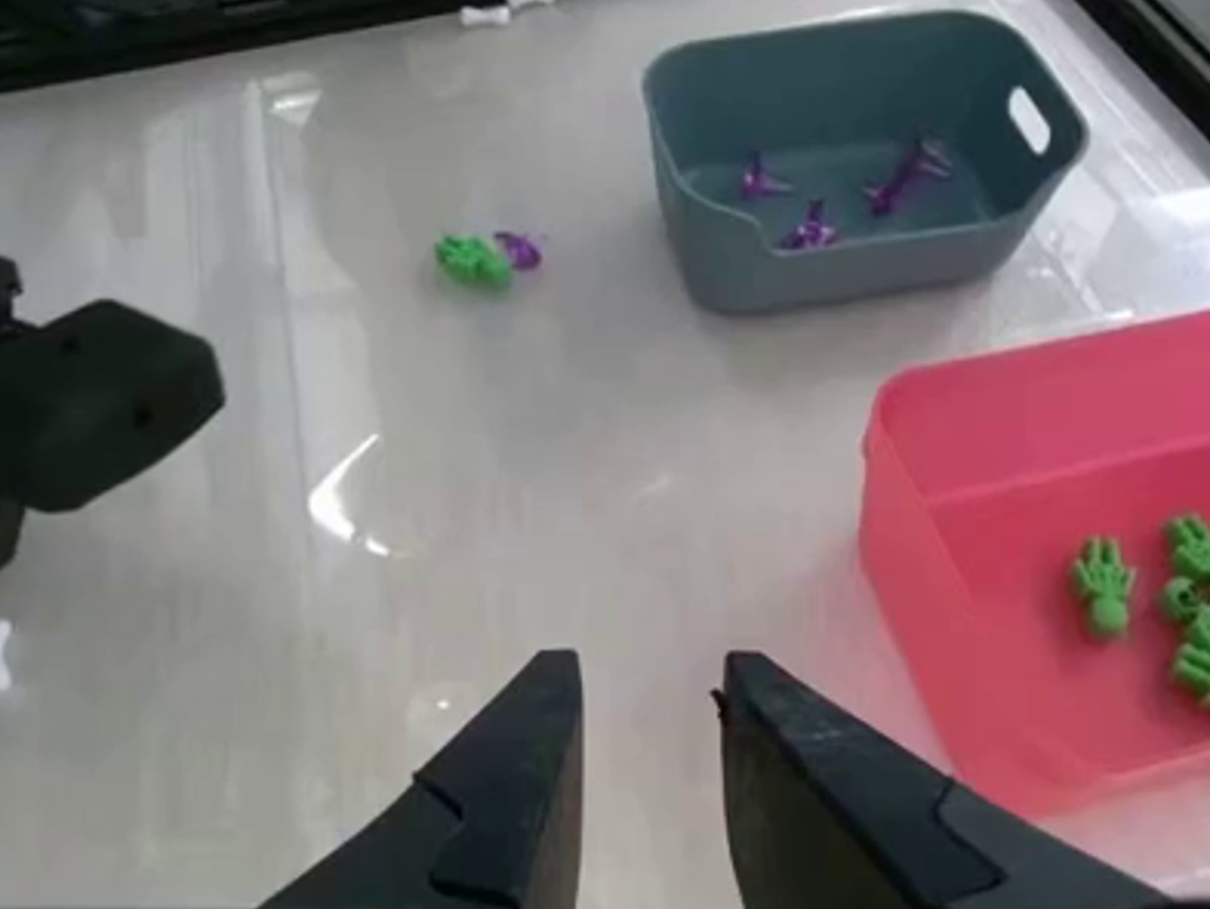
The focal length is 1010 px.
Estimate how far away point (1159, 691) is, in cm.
30.6
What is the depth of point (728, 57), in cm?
39.5
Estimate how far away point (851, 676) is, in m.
0.316
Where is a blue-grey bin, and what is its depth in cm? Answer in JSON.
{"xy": [817, 97], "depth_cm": 41.4}
